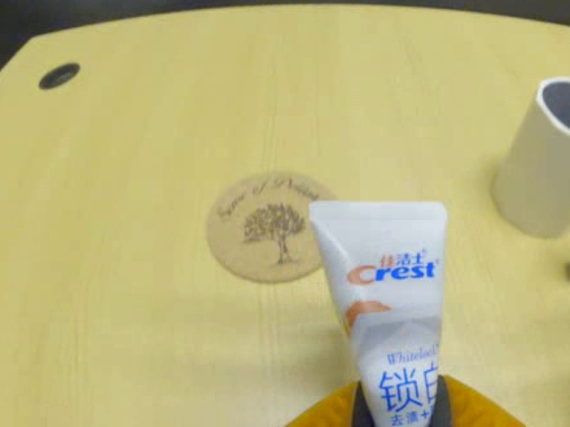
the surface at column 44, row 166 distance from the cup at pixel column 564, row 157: 0.422 m
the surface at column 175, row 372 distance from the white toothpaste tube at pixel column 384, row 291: 0.184 m
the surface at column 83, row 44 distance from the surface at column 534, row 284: 0.633 m
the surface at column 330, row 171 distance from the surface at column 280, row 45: 0.222 m
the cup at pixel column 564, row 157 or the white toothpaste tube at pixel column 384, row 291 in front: the white toothpaste tube
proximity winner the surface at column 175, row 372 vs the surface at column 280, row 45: the surface at column 175, row 372
